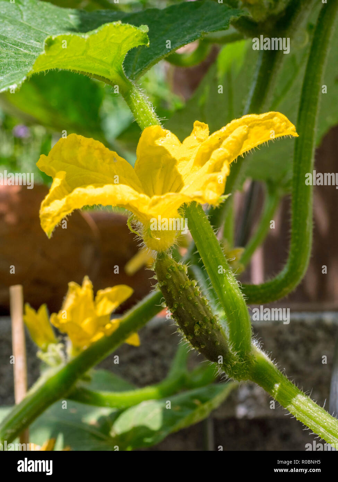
the spiny young cucumber depth: 15 centimetres
the large green leaf near (164, 417) rearward offset from the yellow cucumber flower near (153, 173): 11 centimetres
sensor-to-thick green stem near (221, 280) distance: 15 centimetres
the wooden stake depth from viewpoint: 21 centimetres
farthest of the surface at (213, 101) and the surface at (72, 312): the surface at (213, 101)
